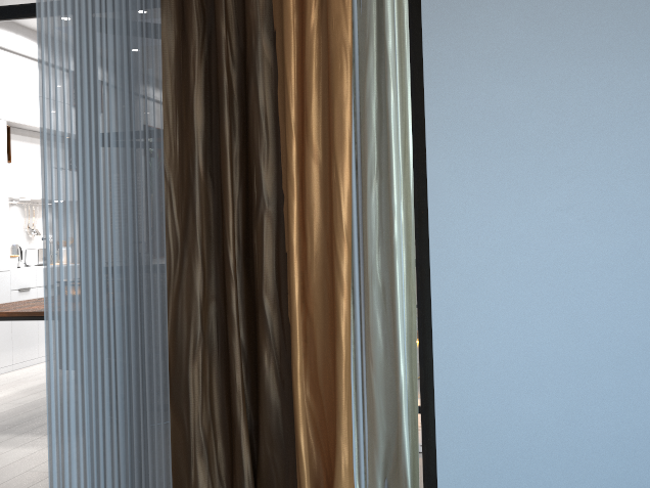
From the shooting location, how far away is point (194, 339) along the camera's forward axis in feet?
9.75

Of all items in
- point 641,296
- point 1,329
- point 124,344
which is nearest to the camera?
point 641,296

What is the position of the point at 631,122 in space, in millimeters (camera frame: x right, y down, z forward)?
(971, -386, 2860)

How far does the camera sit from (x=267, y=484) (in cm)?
300

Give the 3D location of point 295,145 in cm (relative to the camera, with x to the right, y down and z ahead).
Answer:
(-10, -32, 295)

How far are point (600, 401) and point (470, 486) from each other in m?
0.50

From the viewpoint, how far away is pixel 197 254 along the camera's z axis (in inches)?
118

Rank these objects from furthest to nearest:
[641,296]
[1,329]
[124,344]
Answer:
1. [1,329]
2. [124,344]
3. [641,296]

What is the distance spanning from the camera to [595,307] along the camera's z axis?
9.50 feet

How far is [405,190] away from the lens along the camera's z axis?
2.96 m

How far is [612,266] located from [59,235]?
1.89 metres

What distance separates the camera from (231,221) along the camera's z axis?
2973 mm

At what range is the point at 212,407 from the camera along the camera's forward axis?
3002 millimetres

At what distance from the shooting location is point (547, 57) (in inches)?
115

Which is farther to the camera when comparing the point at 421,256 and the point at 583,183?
the point at 421,256

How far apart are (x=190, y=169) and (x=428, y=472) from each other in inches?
53.2

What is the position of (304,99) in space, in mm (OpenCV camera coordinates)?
(-69, -478, 2990)

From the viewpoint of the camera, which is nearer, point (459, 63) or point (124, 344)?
point (459, 63)

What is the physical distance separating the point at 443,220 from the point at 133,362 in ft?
3.87

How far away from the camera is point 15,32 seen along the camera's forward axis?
8.75 metres

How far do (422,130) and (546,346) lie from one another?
2.84ft

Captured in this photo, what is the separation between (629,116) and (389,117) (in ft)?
2.49

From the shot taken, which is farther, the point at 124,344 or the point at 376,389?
the point at 124,344
